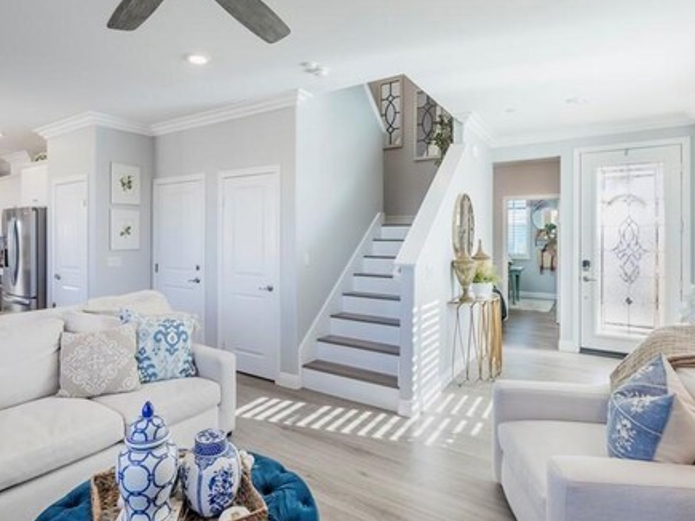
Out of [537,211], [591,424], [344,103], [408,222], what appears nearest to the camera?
[591,424]

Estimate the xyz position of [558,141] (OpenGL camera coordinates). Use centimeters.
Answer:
(245, 142, -534)

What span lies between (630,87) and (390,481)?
11.9ft

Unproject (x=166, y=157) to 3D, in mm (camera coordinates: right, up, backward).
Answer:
(-2100, 1198, -4791)

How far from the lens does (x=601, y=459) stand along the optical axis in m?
1.61

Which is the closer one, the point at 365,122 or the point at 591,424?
the point at 591,424

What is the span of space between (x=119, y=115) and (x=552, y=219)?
8.76 meters

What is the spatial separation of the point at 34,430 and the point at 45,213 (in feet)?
12.8

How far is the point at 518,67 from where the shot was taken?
3302mm

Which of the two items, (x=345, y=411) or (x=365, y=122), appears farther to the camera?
(x=365, y=122)

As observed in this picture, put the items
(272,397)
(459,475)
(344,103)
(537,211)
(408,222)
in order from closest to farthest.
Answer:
(459,475)
(272,397)
(344,103)
(408,222)
(537,211)

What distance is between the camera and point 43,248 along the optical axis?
486 cm

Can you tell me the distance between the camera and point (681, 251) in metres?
4.89

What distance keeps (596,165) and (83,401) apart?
5449 millimetres

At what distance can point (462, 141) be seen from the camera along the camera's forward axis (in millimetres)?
4483

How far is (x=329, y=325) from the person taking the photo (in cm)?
436

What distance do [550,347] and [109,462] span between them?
4989 mm

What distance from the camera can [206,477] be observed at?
4.44ft

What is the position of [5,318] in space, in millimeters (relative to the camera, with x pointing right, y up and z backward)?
(-2045, -347, -2436)

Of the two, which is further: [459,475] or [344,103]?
[344,103]

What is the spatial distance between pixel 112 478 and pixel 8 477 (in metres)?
0.66

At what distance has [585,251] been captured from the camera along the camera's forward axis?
5279 millimetres

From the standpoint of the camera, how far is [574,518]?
153cm
